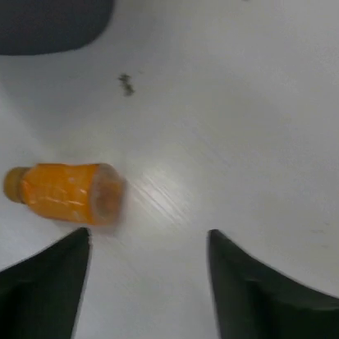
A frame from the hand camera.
Prompt: Need depth of the toppled orange bottle at 64,193 from the camera.
Response: 11.7 inches.

Prompt: Edge to edge, how wide is the toppled orange bottle at 64,193?
Response: 2.1 inches.

Prompt: I'd like the real length of the toppled orange bottle at 64,193, please.
Response: 5.0 inches.

